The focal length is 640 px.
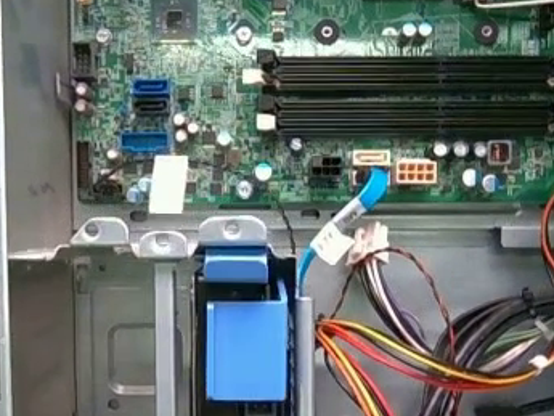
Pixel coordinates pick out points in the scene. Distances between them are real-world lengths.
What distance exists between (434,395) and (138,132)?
0.570 ft

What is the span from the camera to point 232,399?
0.526ft

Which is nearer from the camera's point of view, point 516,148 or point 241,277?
point 241,277

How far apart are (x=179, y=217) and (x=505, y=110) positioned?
15.9cm

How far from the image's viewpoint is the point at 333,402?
0.314 metres

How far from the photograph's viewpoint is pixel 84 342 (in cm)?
30.8

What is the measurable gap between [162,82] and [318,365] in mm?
155

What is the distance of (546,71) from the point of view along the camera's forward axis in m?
0.305

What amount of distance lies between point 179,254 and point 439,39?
20.2 cm

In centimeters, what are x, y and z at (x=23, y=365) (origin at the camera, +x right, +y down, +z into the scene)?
(-9.5, 5.8, 22.6)

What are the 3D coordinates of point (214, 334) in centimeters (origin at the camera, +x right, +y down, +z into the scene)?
(-1.6, 3.2, 15.9)

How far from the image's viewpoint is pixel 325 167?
29.6 cm

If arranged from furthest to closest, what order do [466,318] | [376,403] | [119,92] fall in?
[119,92] → [466,318] → [376,403]

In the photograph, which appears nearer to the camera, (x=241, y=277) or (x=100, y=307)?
(x=241, y=277)

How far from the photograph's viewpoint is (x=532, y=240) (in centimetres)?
31.2

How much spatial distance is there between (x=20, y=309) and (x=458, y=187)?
0.203m

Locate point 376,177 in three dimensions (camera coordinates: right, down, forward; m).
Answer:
(0.040, -0.012, 0.263)

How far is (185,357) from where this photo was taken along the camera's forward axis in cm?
16.8

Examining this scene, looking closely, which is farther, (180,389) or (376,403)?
(376,403)

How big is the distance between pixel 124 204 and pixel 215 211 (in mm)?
44

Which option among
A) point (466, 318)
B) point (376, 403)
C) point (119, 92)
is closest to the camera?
point (376, 403)

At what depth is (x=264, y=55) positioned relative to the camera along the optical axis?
0.932 feet

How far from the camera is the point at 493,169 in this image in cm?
30.8
